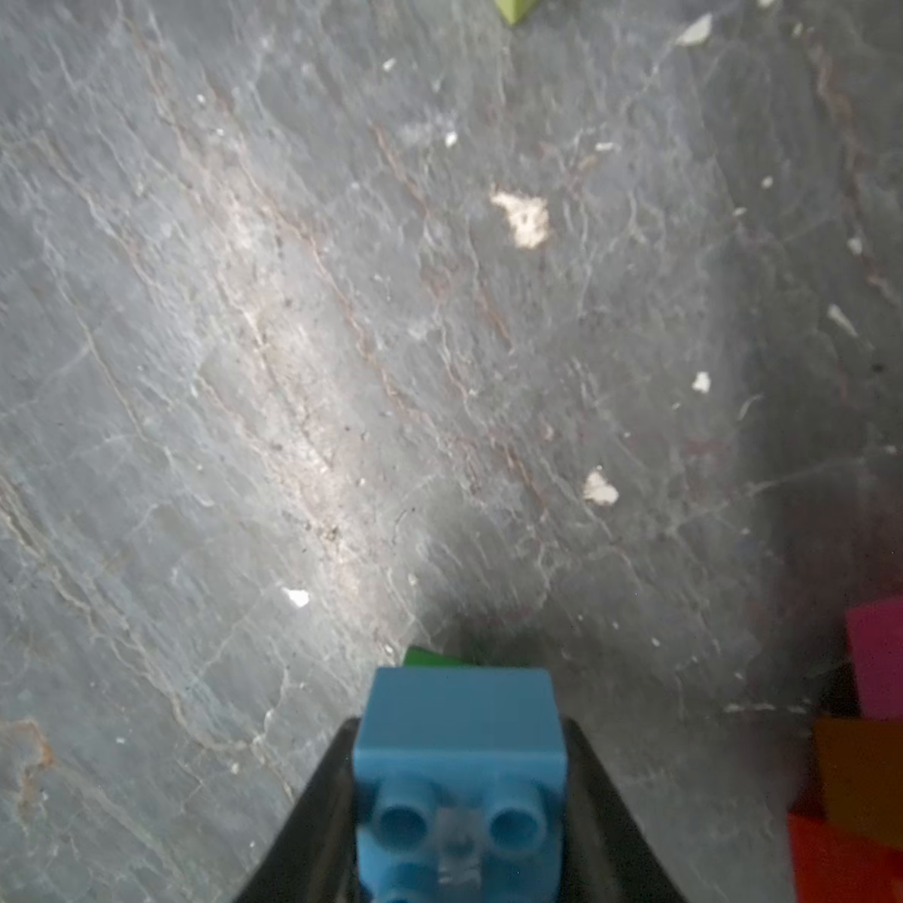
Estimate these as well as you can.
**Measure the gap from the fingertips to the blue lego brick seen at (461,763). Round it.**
2cm.

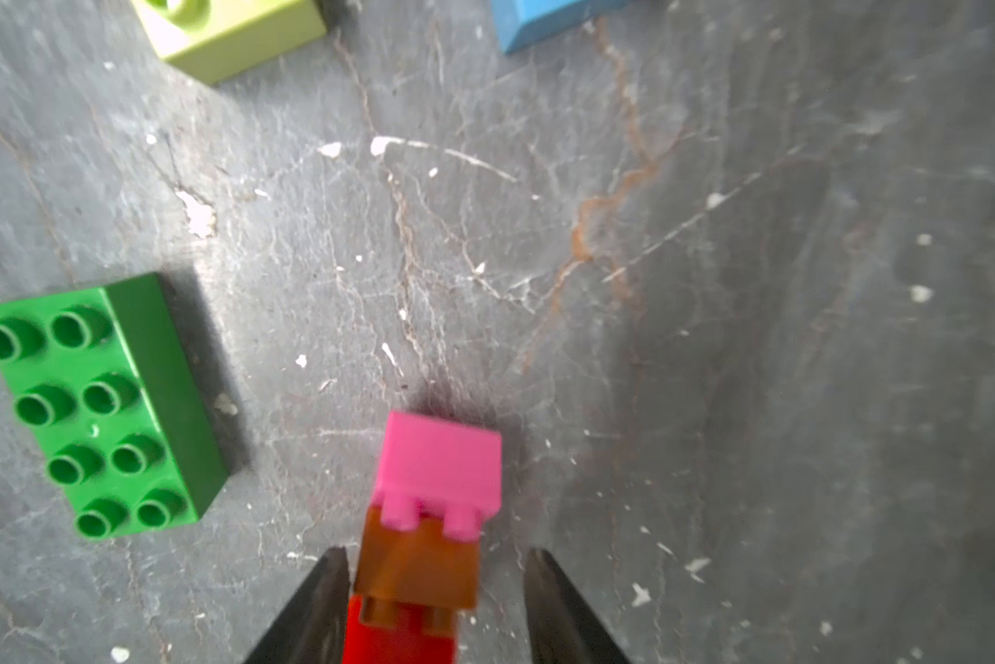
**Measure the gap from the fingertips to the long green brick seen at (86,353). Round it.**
10cm.

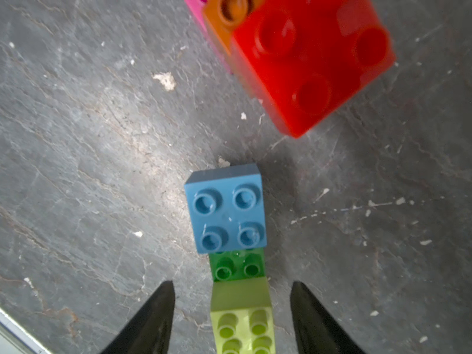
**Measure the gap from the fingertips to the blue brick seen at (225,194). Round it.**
5cm.

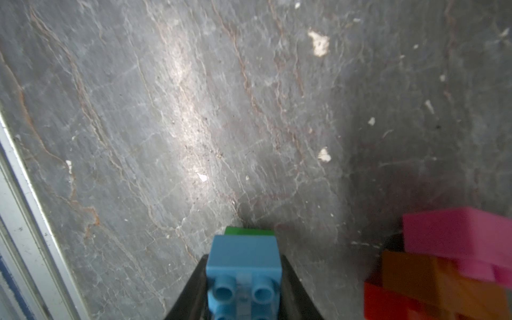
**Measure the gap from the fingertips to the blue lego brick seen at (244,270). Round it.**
2cm.

